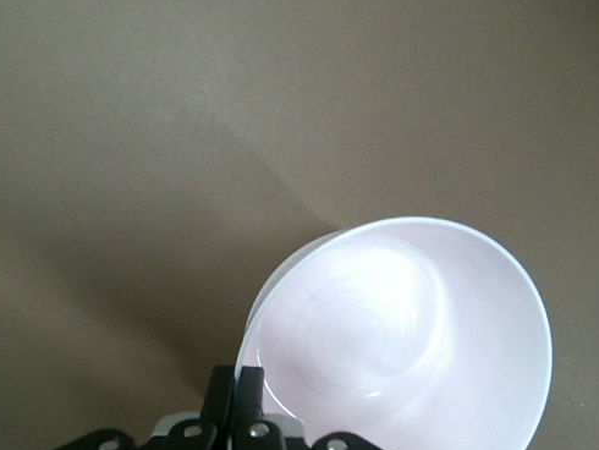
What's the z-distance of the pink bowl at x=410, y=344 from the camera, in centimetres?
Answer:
22.0 cm
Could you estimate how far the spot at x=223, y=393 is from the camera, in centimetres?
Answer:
13.9 cm
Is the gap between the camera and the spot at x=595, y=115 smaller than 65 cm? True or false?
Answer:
true
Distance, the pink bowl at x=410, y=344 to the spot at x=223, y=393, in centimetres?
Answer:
10.9 cm
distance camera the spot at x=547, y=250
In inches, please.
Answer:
11.4 in
